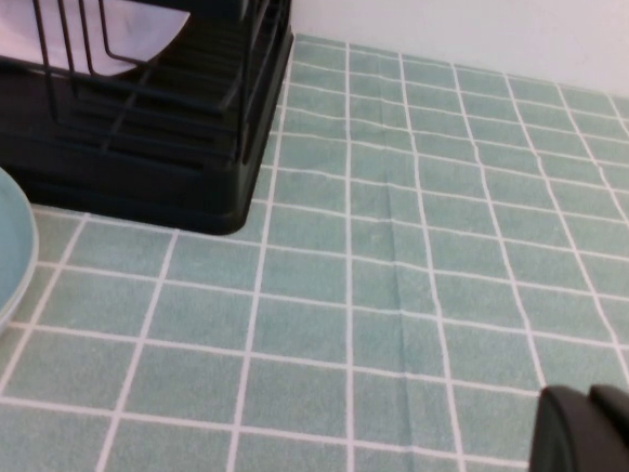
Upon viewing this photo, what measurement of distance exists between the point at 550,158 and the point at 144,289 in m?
0.333

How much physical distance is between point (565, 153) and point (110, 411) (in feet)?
1.307

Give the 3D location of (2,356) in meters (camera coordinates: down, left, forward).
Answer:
(0.052, 0.133, 0.281)

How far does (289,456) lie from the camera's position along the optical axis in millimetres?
270

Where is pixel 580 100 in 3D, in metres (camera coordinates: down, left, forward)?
(-0.122, -0.239, 0.594)

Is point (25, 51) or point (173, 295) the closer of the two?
point (173, 295)

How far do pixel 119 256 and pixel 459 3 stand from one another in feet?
1.263

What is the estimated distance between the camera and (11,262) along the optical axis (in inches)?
12.10

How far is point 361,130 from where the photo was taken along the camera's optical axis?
19.11 inches

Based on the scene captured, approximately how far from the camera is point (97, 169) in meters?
0.350

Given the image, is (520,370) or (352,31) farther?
(352,31)

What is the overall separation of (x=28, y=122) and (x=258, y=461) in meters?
0.235

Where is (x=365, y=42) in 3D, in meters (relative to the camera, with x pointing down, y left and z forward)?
(-0.174, -0.046, 0.595)

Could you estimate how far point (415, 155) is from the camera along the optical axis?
0.473m

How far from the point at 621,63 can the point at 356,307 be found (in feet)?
1.345

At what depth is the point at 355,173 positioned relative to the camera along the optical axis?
0.440 m

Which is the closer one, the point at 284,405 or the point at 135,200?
the point at 284,405

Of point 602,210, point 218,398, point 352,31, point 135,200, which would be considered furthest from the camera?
point 352,31

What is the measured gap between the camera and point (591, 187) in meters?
0.486

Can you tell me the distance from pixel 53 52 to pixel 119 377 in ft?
0.774

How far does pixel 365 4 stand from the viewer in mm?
573

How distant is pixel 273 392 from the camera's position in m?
0.292

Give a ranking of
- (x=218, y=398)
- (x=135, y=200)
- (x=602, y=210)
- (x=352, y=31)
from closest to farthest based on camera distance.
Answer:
1. (x=218, y=398)
2. (x=135, y=200)
3. (x=602, y=210)
4. (x=352, y=31)
